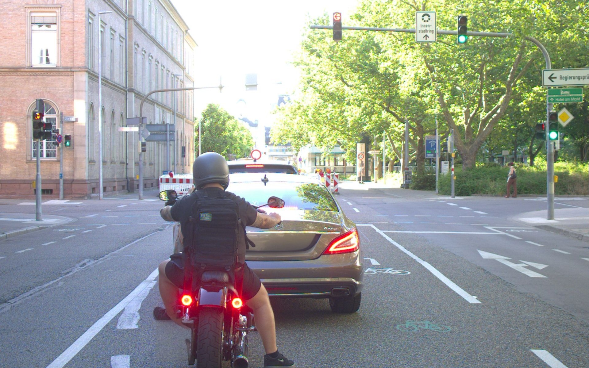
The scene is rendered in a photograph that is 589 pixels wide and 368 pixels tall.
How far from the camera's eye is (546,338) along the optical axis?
9551 mm

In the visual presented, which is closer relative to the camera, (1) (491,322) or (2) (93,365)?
(2) (93,365)

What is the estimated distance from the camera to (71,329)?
32.9 feet

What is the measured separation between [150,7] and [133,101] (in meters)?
7.81

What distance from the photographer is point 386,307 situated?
37.3ft

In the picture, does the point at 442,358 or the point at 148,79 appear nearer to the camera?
the point at 442,358

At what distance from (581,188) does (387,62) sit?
20987 mm

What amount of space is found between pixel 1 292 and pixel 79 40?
36459 millimetres

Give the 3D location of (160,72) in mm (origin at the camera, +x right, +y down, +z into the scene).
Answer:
(-8779, -7101, 69733)

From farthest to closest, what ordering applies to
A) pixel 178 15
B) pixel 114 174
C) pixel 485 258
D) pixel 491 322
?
1. pixel 178 15
2. pixel 114 174
3. pixel 485 258
4. pixel 491 322

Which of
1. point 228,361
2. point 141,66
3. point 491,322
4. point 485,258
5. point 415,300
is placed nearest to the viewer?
point 228,361

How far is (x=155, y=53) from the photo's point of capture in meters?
67.4

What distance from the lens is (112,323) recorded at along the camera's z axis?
33.7 feet

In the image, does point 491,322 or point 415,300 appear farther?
point 415,300

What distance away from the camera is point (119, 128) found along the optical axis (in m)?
55.0

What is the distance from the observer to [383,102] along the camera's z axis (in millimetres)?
72366

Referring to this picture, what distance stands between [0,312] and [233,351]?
531 centimetres

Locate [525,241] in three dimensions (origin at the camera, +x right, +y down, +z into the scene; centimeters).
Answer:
(492, 129, 2216)

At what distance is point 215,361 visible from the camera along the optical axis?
6683 millimetres

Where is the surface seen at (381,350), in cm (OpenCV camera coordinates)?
(74, 140, 873)

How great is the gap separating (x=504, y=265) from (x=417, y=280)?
2.96m

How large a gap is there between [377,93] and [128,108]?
23.2 meters

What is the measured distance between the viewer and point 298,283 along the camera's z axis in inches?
376
